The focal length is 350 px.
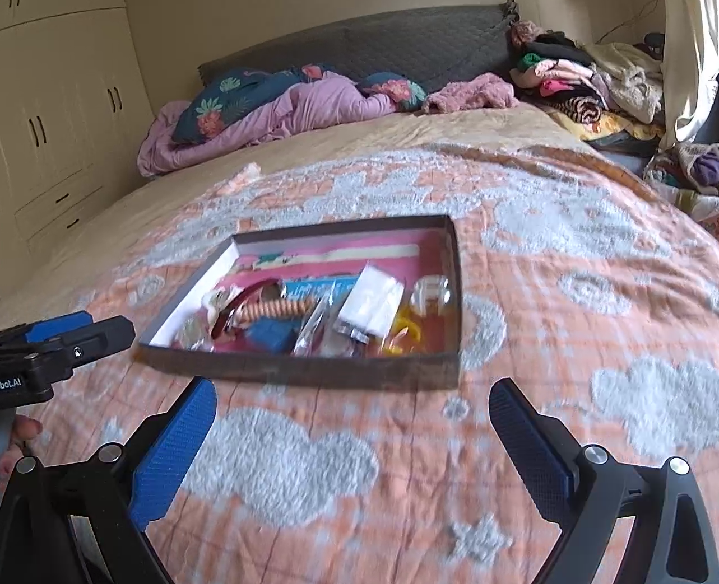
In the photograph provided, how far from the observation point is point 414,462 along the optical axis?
20.5cm

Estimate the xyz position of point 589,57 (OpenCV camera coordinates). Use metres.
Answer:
(1.181, -1.179, 1.141)

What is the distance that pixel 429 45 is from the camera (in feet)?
5.227

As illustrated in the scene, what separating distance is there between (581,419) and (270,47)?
2.456 meters

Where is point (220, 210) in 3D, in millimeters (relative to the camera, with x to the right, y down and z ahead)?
(-294, -172, 675)

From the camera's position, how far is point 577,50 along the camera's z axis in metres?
1.184

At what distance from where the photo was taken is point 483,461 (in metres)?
0.192

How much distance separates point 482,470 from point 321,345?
15.4cm

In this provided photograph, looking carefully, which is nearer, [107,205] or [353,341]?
[353,341]

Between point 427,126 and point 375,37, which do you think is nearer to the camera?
point 427,126

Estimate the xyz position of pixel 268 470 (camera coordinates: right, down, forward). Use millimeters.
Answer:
(-64, 128, 218)

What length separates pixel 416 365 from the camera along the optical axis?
0.230 m

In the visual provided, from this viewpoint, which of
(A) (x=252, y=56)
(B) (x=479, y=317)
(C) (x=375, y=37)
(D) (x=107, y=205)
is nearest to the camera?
(B) (x=479, y=317)

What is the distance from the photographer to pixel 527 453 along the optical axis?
8.1 centimetres

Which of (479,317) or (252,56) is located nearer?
(479,317)

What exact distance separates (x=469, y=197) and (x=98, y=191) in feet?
8.478

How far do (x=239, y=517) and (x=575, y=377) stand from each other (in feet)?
0.856

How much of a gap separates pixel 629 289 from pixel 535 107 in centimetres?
133.8

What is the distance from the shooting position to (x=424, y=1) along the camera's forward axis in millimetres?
1559

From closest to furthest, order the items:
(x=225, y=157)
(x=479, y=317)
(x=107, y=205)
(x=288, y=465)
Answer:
(x=288, y=465) → (x=479, y=317) → (x=225, y=157) → (x=107, y=205)

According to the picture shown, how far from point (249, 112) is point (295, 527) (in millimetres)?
1662

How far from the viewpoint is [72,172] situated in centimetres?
165.3

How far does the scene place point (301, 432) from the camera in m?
0.242
